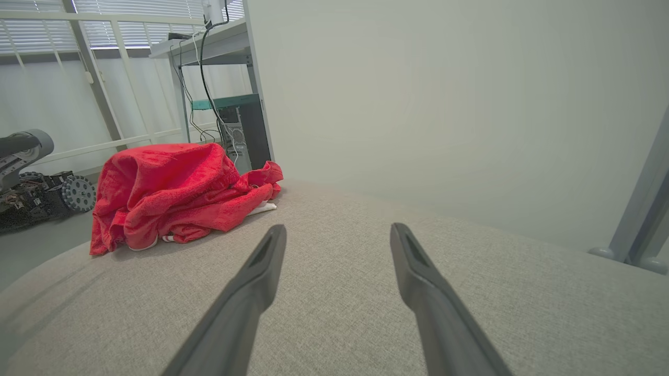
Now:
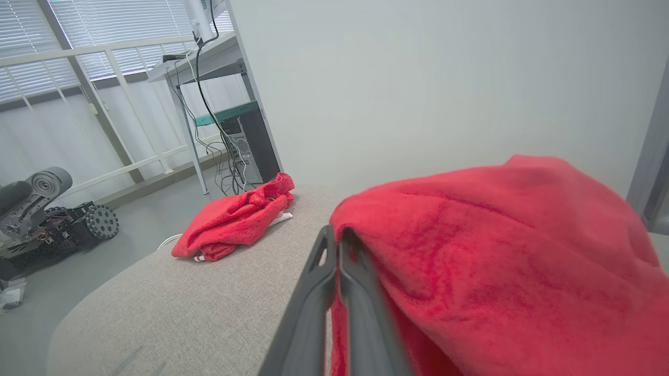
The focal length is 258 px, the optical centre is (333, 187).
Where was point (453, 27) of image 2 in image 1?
[466, 42]
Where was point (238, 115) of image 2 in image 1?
[237, 104]
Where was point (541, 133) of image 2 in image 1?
[540, 159]
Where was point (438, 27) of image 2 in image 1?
[451, 40]
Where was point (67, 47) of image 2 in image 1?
[71, 10]
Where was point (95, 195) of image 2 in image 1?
[78, 166]
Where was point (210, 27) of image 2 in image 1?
[222, 13]
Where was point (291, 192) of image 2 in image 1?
[279, 183]
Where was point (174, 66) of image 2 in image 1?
[178, 44]
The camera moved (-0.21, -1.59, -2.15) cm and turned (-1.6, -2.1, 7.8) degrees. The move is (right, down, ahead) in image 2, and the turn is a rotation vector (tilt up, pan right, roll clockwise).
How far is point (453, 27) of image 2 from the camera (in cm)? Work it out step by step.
Match in image 1: (466, 42)
Lens distortion: small
Without the rotation = (466, 42) rotated by (1.6, 2.1, -7.8) degrees = (458, 11)
Shift in y = 11 - 27 = -16 px
Pixels from centre = 11 - 187 = -176 px
Depth = (focal length * move down - pixels from centre * move ahead) / shift = (258 * (-1.59) - (-176) * (-2.15)) / (-16) = (-410.22 - 378.4) / (-16) = -788.62 / (-16) = 49.3 cm
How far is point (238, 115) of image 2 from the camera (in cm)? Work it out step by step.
Match in image 1: (237, 104)
Lens distortion: small
Without the rotation = (237, 104) rotated by (1.6, 2.1, -7.8) degrees = (236, 110)
Shift in y = 110 - 115 = -5 px, too small to triangulate
Depth: about 150.1 cm
